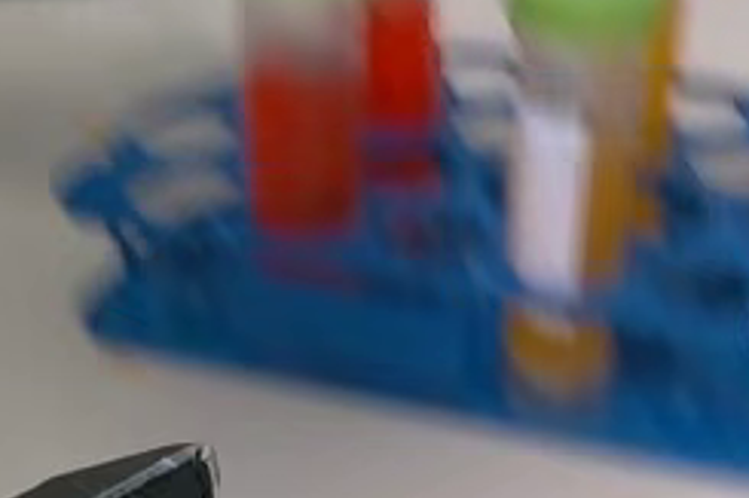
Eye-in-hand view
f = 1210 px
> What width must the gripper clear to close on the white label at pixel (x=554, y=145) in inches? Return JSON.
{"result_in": 0.7}
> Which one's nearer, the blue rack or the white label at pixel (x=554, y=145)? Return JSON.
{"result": "white label"}
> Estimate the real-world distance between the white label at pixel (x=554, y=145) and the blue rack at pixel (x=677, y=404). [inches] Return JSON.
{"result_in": 3.2}
